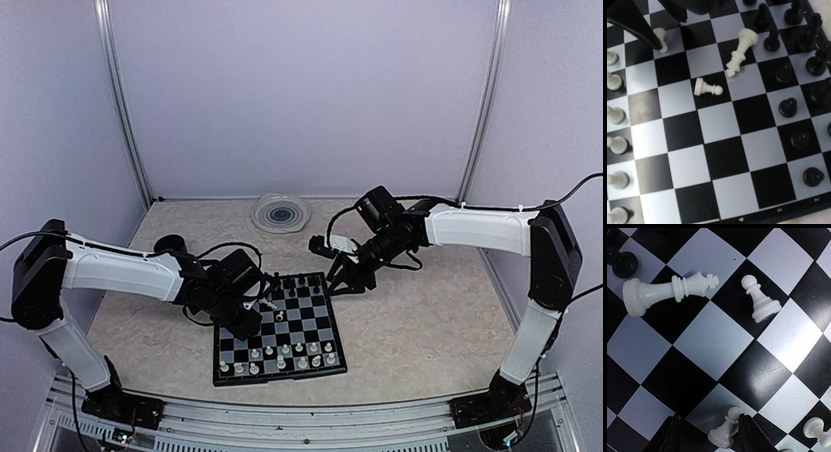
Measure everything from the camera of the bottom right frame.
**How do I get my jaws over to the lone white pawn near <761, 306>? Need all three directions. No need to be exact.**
Right 25 millimeters, up 62 millimeters, forward 17 millimeters

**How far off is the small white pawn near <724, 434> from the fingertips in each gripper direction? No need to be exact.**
Right 9 millimeters, down 5 millimeters, back 5 millimeters

